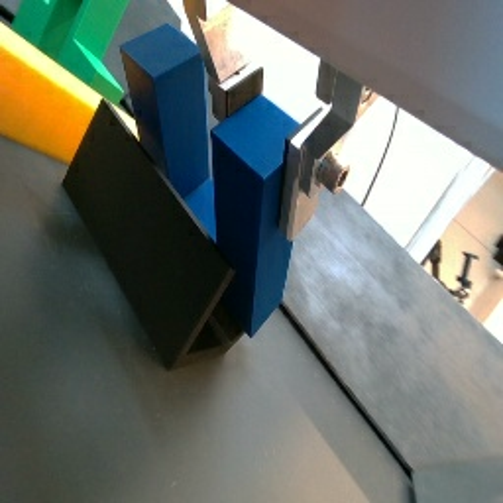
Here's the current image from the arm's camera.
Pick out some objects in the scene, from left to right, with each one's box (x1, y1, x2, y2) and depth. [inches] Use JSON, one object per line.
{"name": "yellow block", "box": [0, 24, 102, 163], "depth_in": 7.4}
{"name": "green plastic block", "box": [14, 0, 130, 102], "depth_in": 11.2}

